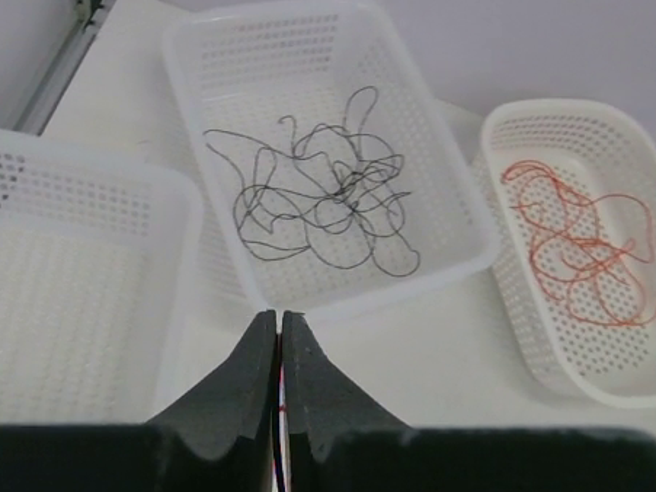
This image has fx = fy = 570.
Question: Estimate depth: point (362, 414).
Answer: about 3.2 inches

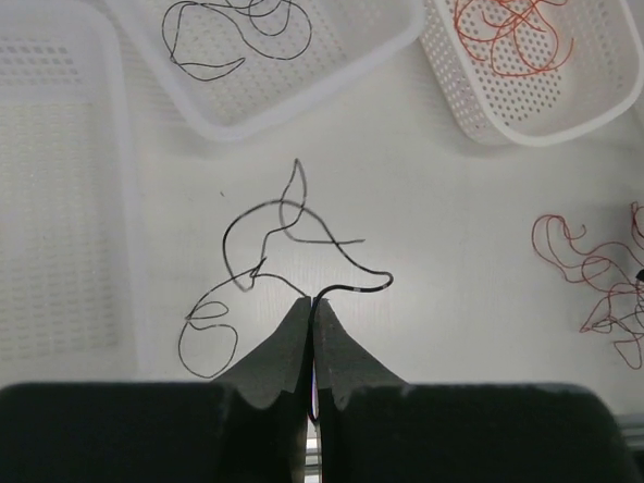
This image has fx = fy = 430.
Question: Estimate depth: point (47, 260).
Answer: about 16.5 inches

